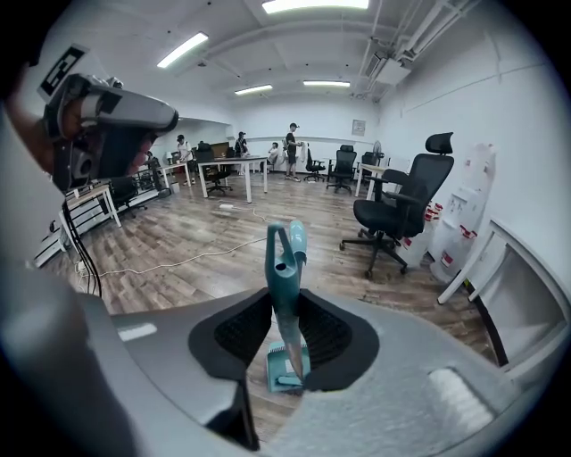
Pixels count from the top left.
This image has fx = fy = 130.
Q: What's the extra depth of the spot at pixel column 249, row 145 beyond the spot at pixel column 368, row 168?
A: Something like 310 centimeters.
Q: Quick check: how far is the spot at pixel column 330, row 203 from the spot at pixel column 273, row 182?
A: Roughly 200 centimeters in a straight line.
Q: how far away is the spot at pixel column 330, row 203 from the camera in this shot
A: Looks like 235 centimeters.
